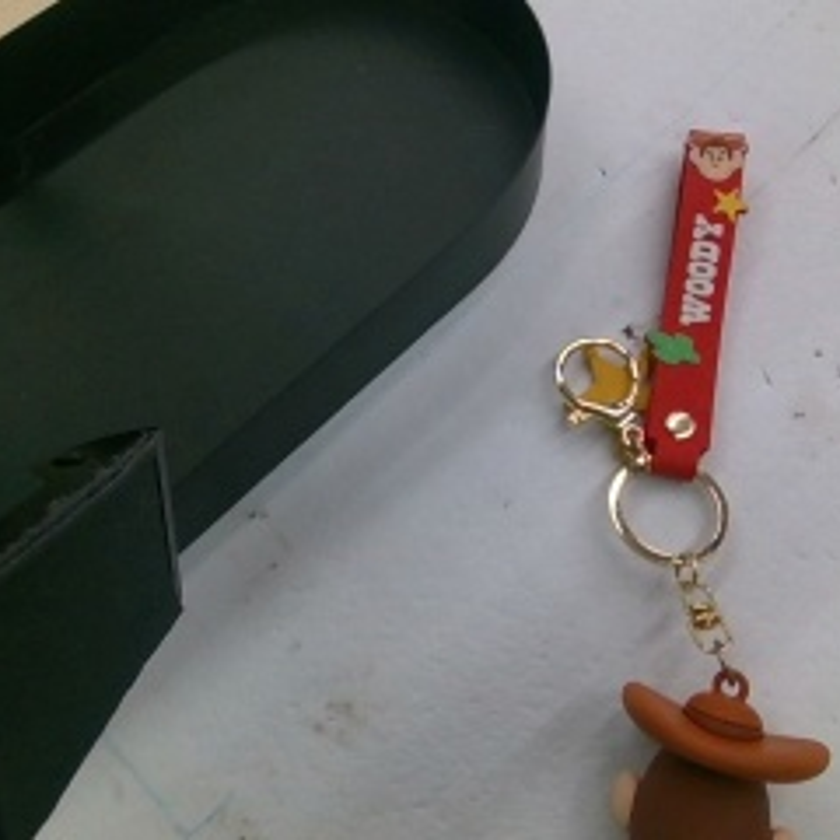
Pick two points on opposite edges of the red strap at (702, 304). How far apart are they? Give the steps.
Actual span ≈ 1.6 cm
Edge pixels: (665, 299), (723, 308)
Span in pixels = sqrt((723 - 665)^2 + (308 - 299)^2) = 59 px
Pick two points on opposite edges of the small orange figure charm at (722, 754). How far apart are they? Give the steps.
Actual span ≈ 3.2 cm
Edge pixels: (659, 754), (827, 754)
Span in pixels = 827 - 659 = 168 px
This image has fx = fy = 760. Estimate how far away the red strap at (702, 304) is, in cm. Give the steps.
Distance = focal length * actual span / span in pixels = 760 * 1.6 / 59 = 20.6 cm
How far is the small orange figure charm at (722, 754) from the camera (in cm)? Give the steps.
Distance = focal length * actual span / span in pixels = 760 * 3.2 / 168 = 14.5 cm
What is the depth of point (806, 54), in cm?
25.5
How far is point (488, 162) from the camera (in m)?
0.240
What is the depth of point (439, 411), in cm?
20.8
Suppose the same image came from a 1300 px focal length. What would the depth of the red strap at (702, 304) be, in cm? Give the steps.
Distance = focal length * actual span / span in pixels = 1300 * 1.6 / 59 = 35.3 cm
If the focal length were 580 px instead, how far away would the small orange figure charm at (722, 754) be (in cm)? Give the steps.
Distance = focal length * actual span / span in pixels = 580 * 3.2 / 168 = 11.0 cm
